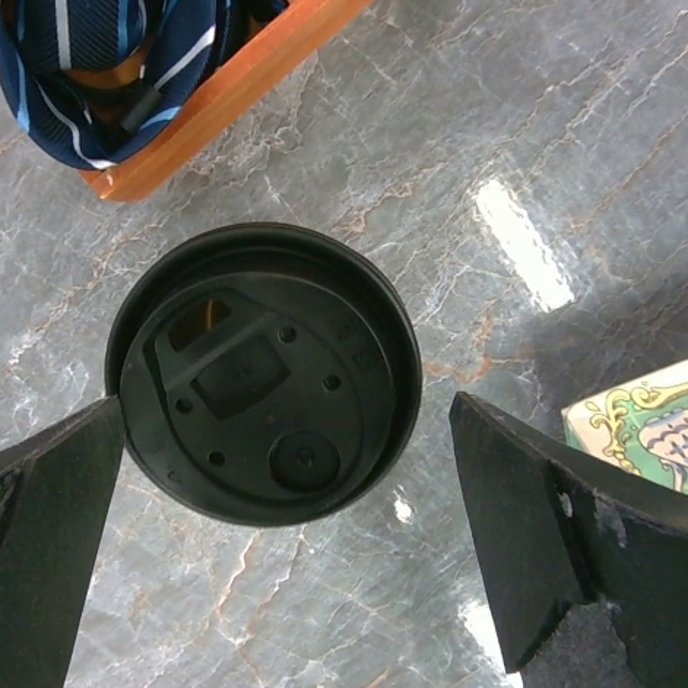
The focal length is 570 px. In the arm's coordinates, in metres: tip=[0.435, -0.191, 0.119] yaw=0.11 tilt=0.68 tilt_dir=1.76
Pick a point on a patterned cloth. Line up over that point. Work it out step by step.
Patterned cloth: pixel (59, 29)
Where the gripper would land: (287, 409)
Error right in the picture ≈ -0.069 m
Error up in the picture ≈ 0.105 m
Picture right, in the arm's axes = (cos(yaw), sin(yaw)) = (cos(0.11), sin(0.11)) = (0.994, 0.110)
Picture up, in the arm's axes = (-sin(yaw), cos(yaw)) = (-0.110, 0.994)
Move = error right · picture right + error up · picture up = -0.069 · (0.994, 0.110) + 0.105 · (-0.110, 0.994) = (-0.080, 0.097) m
New position = tip + move = (0.435, -0.191) + (-0.080, 0.097) = (0.355, -0.094) m
Distance to move = √((-0.080)² + 0.097²) = 0.126 m
Lined up before moving (within 0.02 m)? 0.126 ≥ 0.02, so no
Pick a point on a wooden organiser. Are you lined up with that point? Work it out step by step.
Wooden organiser: pixel (319, 12)
Where the gripper would land: (287, 409)
Error right in the picture ≈ 0.007 m
Error up in the picture ≈ 0.113 m
Picture right, in the arm's axes = (cos(yaw), sin(yaw)) = (cos(0.11), sin(0.11)) = (0.994, 0.110)
Picture up, in the arm's axes = (-sin(yaw), cos(yaw)) = (-0.110, 0.994)
Move = error right · picture right + error up · picture up = 0.007 · (0.994, 0.110) + 0.113 · (-0.110, 0.994) = (-0.005, 0.113) m
New position = tip + move = (0.435, -0.191) + (-0.005, 0.113) = (0.430, -0.078) m
Distance to move = √((-0.005)² + 0.113²) = 0.113 m
Lined up (within 0.02 m)? 0.113 ≥ 0.02, so no
